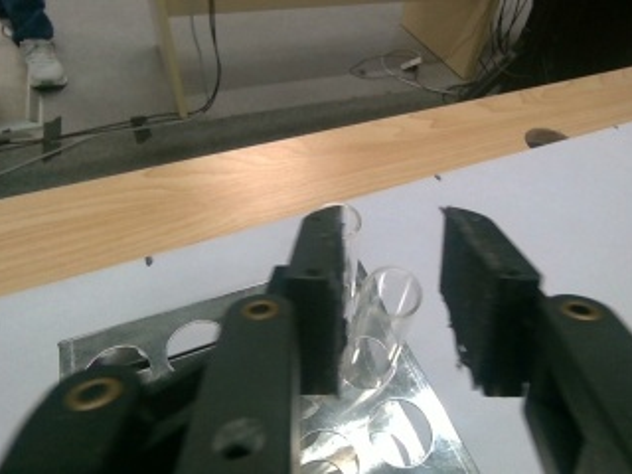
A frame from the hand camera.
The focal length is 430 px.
In this image, the depth of the rack at x=405, y=415 is roughly twelve centimetres.
The camera sees the point at x=494, y=275 at a depth of eight centimetres.
Depth comparison of the point at x=368, y=174 and the point at x=115, y=101: the farther is the point at x=115, y=101.
In this photo, of the point at x=226, y=216 and the point at x=593, y=348, the one closer to the camera is the point at x=593, y=348.
Seen from the camera, the point at x=131, y=66 lies at a depth of one hundred seventy-five centimetres.
The distance from the rack at x=405, y=415 to the point at x=226, y=216 is twenty-one centimetres.
The point at x=30, y=184 appears at a camera distance of one hundred twenty-eight centimetres.
